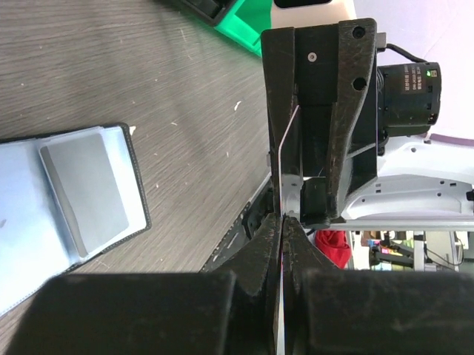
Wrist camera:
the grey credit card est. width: 4.7 centimetres
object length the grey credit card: 8.4 centimetres
